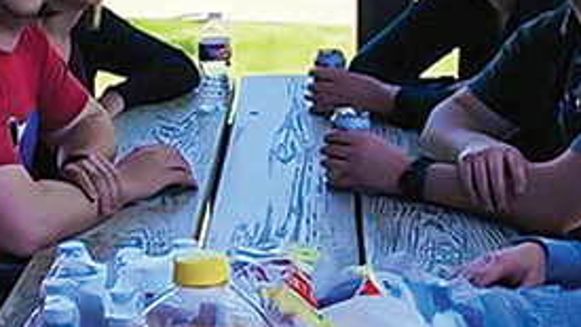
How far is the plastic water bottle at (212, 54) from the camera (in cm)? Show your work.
Edge pixels: (211, 11), (218, 94)
Real size ≈ 22.3 cm
Size in pixels = √((218 - 211)² + (94 - 11)²) = 83 px
Focal length ≈ 1500 px
Depth = focal length × real size / size in pixels = 1500 × 22.3 / 83 = 403.0 cm
